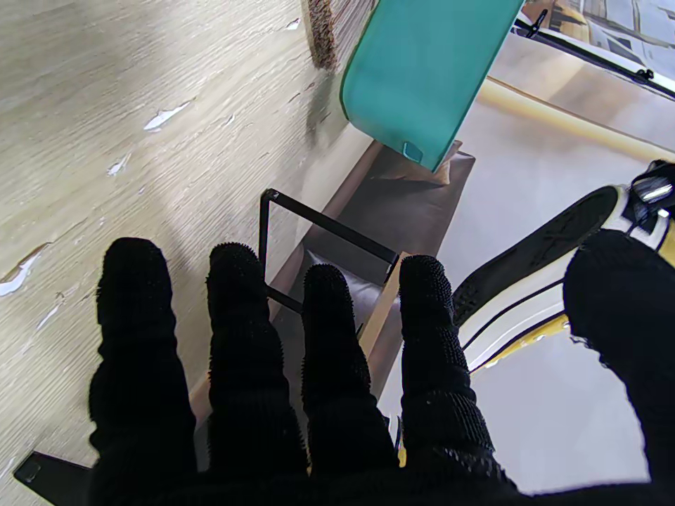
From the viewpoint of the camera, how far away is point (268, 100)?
316mm

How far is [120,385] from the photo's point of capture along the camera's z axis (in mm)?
74

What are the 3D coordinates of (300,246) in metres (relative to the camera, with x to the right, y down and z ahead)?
(-0.061, -0.011, 0.633)

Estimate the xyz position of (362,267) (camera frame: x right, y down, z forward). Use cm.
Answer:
(4.1, 2.3, 63.7)

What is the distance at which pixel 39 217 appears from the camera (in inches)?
6.45

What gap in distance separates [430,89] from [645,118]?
0.765 m

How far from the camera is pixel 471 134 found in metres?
0.838

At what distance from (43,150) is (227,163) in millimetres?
157

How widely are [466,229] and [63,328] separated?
628 millimetres

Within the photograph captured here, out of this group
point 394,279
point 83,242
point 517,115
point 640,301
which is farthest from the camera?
point 517,115

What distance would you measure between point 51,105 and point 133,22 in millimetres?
51

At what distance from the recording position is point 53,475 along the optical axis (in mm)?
234

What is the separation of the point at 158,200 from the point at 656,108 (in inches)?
43.77

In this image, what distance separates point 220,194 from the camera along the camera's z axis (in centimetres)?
31.2

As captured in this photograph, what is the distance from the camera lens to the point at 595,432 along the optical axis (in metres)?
0.523

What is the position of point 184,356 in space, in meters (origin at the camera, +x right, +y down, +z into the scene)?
(-0.161, 0.109, 0.401)

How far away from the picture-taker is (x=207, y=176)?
0.928 ft

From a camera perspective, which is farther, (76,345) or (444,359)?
(76,345)

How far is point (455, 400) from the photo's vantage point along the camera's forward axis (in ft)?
0.318

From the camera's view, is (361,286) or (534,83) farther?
(534,83)

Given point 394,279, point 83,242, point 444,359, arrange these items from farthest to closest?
point 394,279 → point 83,242 → point 444,359

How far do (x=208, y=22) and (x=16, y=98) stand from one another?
113mm

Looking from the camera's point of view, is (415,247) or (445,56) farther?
(415,247)
